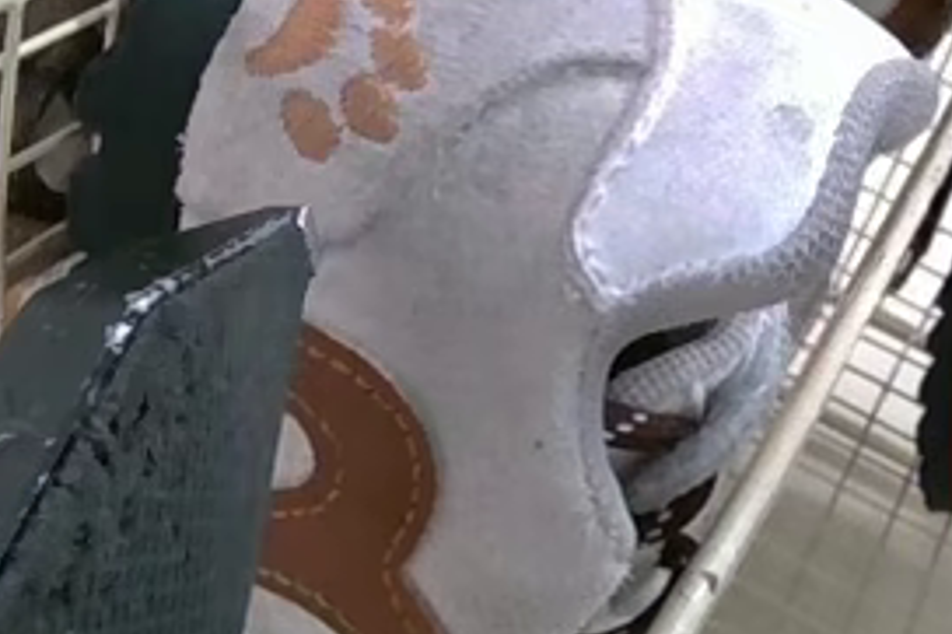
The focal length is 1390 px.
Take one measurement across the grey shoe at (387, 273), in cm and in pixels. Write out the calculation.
Physical span ≈ 7.3 cm
Opposite edges: (82, 101), (725, 463)
Span in the image = √((725 − 82)² + (463 − 101)²) = 738 px
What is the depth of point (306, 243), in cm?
10.7
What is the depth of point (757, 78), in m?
0.120
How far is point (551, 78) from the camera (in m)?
0.118
